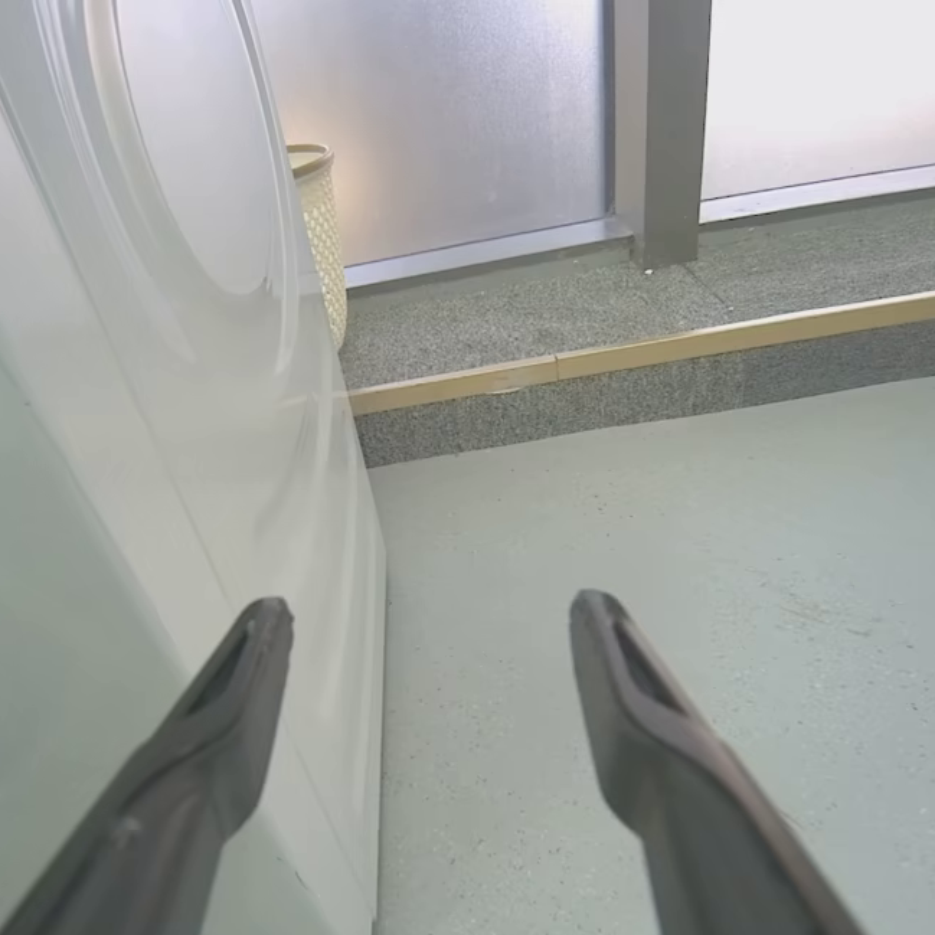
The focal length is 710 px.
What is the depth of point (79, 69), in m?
0.23
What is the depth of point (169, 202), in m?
0.29
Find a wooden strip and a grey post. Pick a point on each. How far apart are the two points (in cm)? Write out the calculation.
Wooden strip: at (507, 376), depth ≈ 91.9 cm
Grey post: at (667, 175), depth ≈ 99.3 cm
Gap in the image plane ≈ 38.2 cm
Depth gap = 99.3 - 91.9 = 7.4 cm
Straight-line distance = √(gap in the image plane² + depth gap²) = √(38.2² + 7.4²) = 38.9 cm
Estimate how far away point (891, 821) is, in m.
0.51
